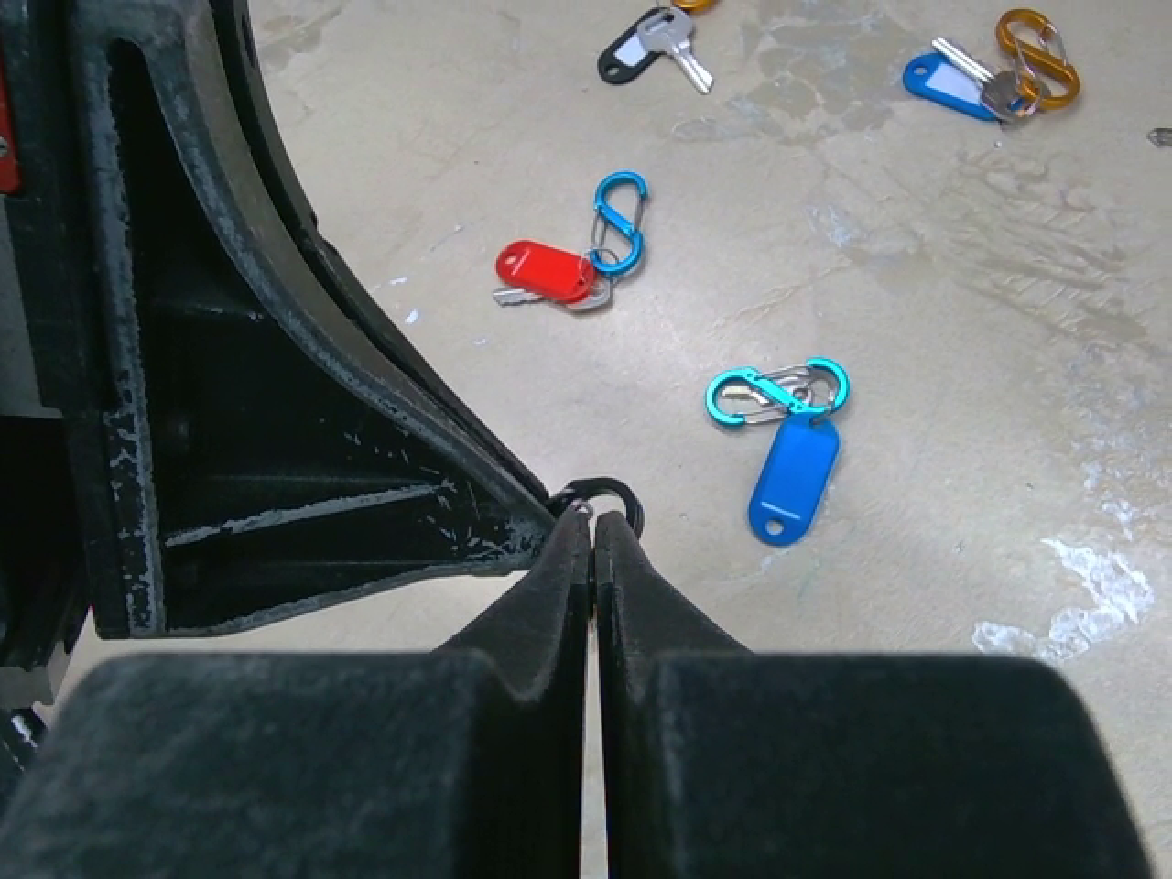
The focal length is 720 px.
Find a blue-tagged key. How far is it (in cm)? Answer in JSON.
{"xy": [792, 486], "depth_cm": 25.3}
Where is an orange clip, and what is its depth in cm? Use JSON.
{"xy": [1044, 63], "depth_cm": 28.2}
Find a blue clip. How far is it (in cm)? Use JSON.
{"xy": [608, 218], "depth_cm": 30.8}
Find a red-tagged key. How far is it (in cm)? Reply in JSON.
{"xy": [542, 270], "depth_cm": 30.8}
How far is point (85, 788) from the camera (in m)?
0.031
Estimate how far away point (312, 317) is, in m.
0.105
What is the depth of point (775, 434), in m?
0.266
